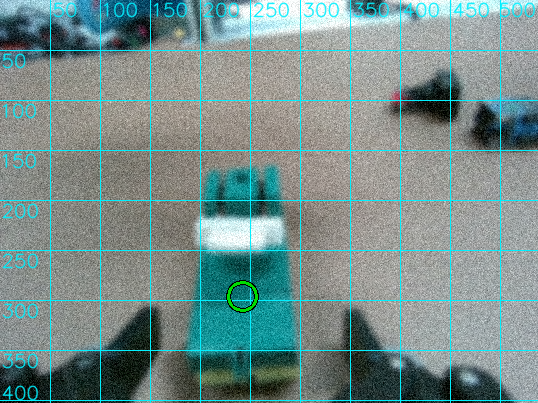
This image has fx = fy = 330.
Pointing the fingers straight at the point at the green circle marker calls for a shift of 2 mm to the left and 25 mm up.
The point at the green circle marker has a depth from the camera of 140 mm.
